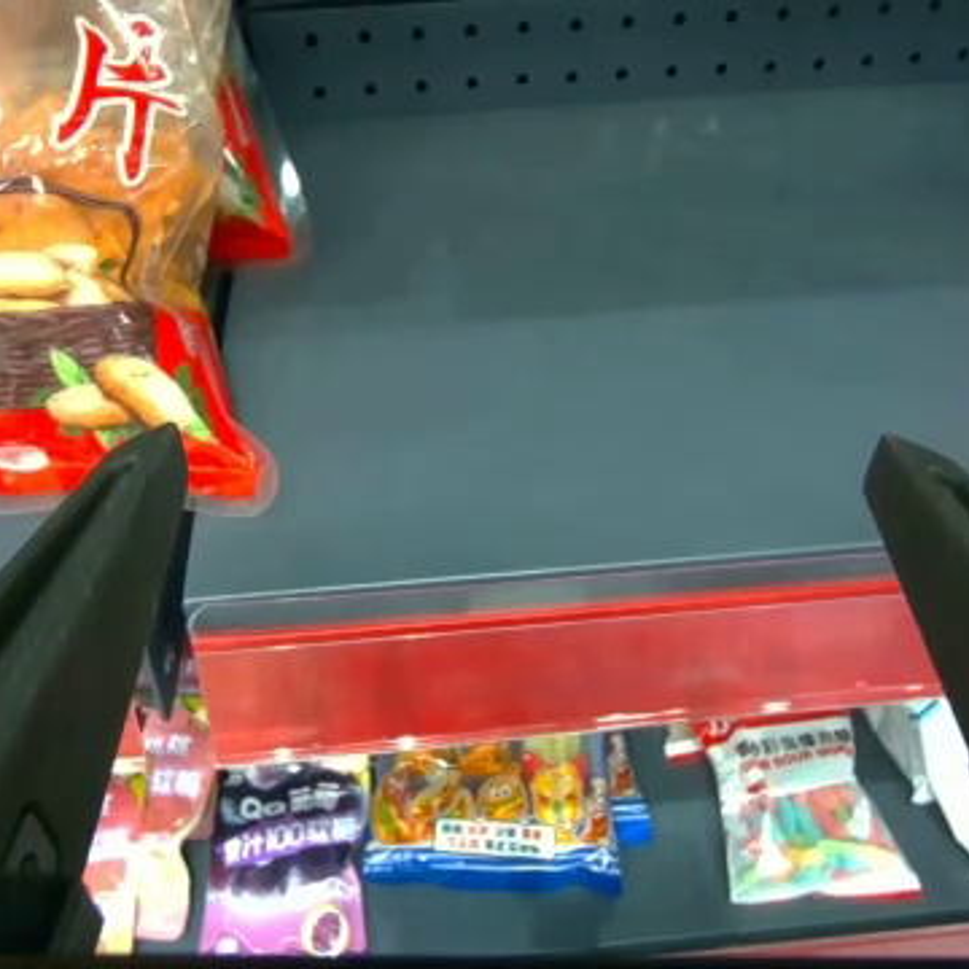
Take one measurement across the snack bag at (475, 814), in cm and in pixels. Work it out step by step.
Real size: about 14.6 cm
Edge pixels: (375, 814), (609, 814)
Apparent size = 609 - 375 = 234 px
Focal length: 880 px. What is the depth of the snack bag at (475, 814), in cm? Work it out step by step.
Distance = focal length * real size / apparent size = 880 * 14.6 / 234 = 54.9 cm
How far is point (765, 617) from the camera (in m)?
0.23
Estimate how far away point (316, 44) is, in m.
0.40
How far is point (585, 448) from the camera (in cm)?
26.8
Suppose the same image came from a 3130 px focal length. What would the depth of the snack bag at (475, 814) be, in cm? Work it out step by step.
Distance = focal length * real size / apparent size = 3130 * 14.6 / 234 = 195.3 cm
